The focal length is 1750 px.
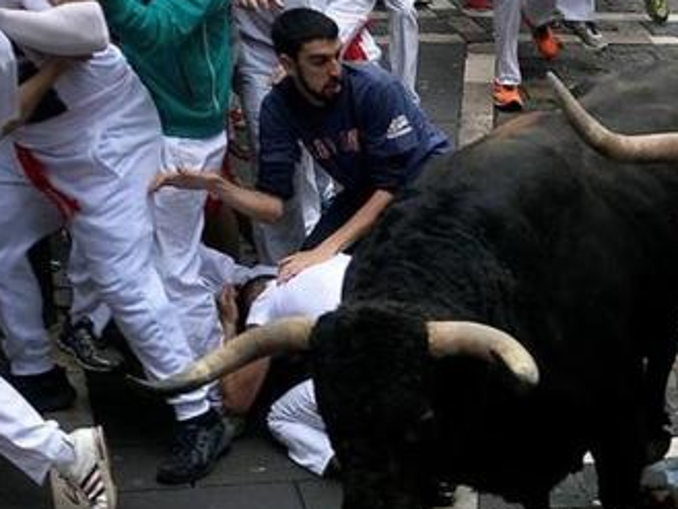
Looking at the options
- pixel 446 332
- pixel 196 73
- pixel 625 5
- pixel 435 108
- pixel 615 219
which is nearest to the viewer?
pixel 446 332

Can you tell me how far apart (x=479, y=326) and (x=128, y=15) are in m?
2.40

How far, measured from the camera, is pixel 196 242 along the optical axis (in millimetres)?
7291

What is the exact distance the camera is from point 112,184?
687 centimetres

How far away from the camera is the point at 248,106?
823 cm

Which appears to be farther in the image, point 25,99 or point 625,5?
point 625,5

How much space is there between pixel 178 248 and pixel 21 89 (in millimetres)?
1052

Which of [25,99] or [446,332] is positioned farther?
[25,99]

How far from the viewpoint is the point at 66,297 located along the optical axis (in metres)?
8.33

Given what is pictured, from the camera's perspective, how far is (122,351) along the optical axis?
7.50 meters

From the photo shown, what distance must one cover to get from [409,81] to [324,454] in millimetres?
3543

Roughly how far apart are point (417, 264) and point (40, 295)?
2.48m

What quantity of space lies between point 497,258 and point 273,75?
2850 mm

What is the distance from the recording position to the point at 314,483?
22.5 ft

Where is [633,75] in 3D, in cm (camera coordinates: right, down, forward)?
(115, -70, 683)

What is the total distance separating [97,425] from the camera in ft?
23.9

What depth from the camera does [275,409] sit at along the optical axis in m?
7.07

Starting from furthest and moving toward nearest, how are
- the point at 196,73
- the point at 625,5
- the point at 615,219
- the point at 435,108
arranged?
the point at 625,5 > the point at 435,108 > the point at 196,73 > the point at 615,219

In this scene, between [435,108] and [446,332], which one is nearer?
[446,332]

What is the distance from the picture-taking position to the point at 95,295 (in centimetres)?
741

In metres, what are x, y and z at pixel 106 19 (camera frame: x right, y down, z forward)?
(-0.89, -0.90, 6.67)

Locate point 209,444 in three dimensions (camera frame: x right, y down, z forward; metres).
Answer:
(-0.51, 0.75, 6.92)

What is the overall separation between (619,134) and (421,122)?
1100 mm
